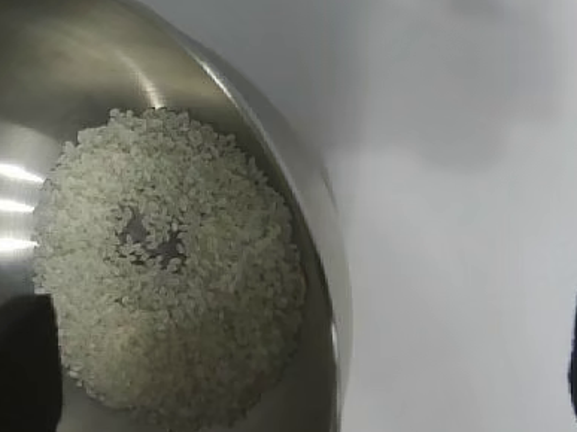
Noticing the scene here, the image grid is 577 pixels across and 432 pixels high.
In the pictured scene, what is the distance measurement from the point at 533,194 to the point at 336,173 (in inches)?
2.54

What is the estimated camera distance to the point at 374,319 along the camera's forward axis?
0.26m

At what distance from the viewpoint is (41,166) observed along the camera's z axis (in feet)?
0.91

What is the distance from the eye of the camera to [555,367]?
9.63 inches

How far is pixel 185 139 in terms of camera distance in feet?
0.86

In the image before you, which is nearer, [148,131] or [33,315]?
[33,315]

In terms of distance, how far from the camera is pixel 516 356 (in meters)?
0.25

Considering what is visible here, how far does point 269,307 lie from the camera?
255mm

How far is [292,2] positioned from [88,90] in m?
0.08

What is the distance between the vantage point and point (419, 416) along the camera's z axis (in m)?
0.26

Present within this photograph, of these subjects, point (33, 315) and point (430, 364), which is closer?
point (33, 315)

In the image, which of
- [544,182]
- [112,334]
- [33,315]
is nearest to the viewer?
[33,315]

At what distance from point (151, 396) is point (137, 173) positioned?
78mm

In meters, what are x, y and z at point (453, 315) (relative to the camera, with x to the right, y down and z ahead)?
(0.054, 0.032, 0.253)

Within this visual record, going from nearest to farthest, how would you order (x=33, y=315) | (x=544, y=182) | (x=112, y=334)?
(x=33, y=315)
(x=544, y=182)
(x=112, y=334)

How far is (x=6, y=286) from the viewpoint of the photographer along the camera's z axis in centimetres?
28.1

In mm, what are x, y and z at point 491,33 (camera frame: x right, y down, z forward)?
(65, -58, 239)

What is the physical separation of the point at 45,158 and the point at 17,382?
0.18 meters

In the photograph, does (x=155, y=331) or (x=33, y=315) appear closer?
(x=33, y=315)

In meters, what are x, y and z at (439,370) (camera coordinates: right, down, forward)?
(0.050, 0.051, 0.257)

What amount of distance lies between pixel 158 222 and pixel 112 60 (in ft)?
0.19

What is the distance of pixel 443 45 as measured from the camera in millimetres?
244

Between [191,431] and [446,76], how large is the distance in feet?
0.48
